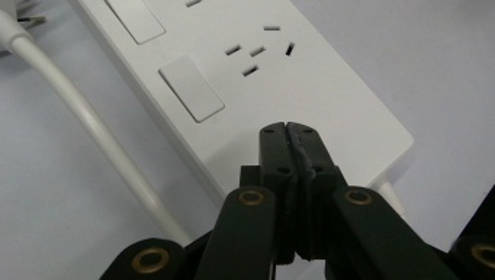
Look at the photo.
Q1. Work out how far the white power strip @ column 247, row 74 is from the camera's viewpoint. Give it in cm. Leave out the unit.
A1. 13.9

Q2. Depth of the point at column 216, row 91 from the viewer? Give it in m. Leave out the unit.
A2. 0.134

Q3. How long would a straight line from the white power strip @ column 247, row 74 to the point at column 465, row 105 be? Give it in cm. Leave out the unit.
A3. 14.0

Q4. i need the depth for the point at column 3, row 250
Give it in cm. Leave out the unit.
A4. 12.5

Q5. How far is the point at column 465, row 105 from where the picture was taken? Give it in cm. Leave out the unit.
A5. 18.4

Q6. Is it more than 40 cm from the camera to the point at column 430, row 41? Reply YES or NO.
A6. NO

